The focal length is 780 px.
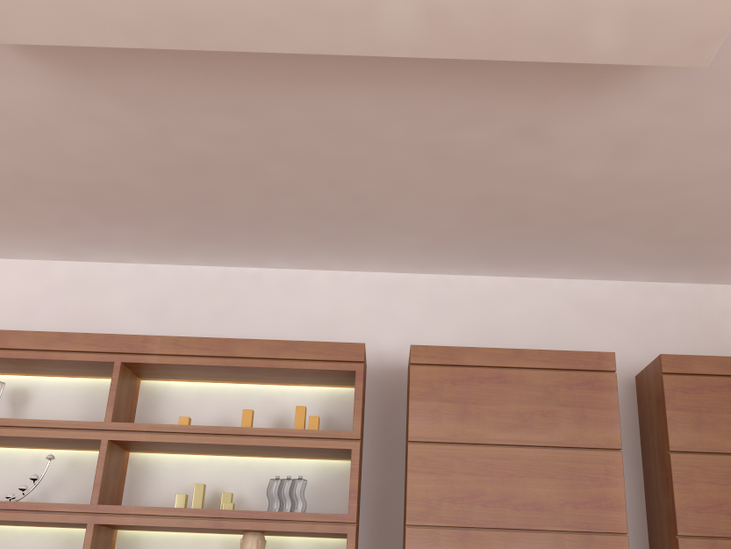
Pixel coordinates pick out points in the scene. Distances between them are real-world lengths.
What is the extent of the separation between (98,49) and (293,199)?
106cm

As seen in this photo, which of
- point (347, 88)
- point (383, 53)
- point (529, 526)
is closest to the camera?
point (383, 53)

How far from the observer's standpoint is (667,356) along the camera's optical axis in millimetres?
3372

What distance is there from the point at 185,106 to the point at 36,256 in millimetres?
1709

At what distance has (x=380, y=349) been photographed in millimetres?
3796

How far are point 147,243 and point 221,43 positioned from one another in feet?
5.86

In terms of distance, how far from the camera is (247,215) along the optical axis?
344cm

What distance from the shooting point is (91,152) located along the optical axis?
119 inches

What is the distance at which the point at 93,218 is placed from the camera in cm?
354

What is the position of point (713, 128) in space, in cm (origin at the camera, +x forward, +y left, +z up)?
(266, -120, 50)

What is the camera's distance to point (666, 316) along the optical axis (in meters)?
3.83

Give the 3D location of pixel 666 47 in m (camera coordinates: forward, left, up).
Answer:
(2.09, -0.81, 0.61)

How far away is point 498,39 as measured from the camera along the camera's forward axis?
2.10 metres

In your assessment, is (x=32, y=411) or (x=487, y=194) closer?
(x=487, y=194)

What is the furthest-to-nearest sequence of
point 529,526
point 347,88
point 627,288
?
point 627,288 > point 529,526 > point 347,88

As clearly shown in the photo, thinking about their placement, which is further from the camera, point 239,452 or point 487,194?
point 239,452

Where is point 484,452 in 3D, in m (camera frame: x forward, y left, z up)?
(3.23, -0.50, -0.75)

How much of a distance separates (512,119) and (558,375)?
122cm

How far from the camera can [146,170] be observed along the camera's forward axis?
3.13 m

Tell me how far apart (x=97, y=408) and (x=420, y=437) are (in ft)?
5.01

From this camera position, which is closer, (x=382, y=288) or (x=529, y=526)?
(x=529, y=526)

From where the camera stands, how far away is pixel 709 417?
326 cm

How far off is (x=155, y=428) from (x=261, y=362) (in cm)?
52
